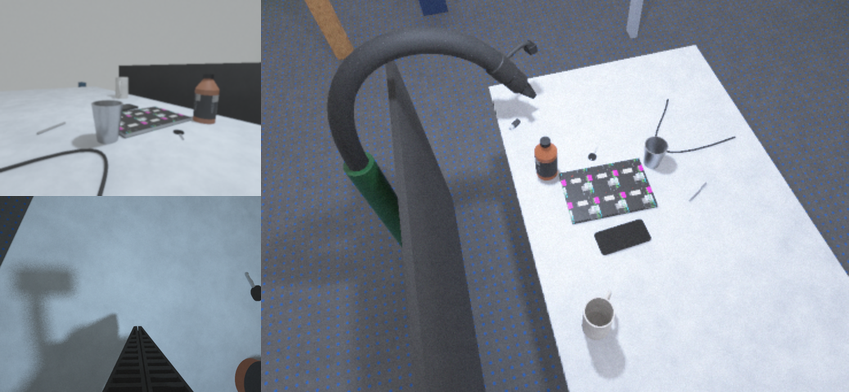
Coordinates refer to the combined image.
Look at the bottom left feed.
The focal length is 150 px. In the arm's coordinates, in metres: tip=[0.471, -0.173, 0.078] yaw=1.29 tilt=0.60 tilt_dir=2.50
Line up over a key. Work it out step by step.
Key: at (254, 289)
Spot straight below the gripper: (121, 325)
Offset right in the image ≈ 0.238 m
Offset up in the image ≈ 0.056 m
Image right, in the arm's axes = (cos(yaw), sin(yaw)) = (cos(1.29), sin(1.29)) = (0.277, 0.961)
Image up, in the arm's axes = (-sin(yaw), cos(yaw)) = (-0.961, 0.277)
Move = offset right · image right + offset up · image up = 0.238 · (0.277, 0.961) + 0.056 · (-0.961, 0.277) = (0.012, 0.244) m
Goal = tip + move = (0.471, -0.173) + (0.012, 0.244) = (0.483, 0.071) m
Distance to move = √(0.012² + 0.244²) = 0.244 m
Lined up already (within 0.02 m)? 0.244 ≥ 0.02, so no
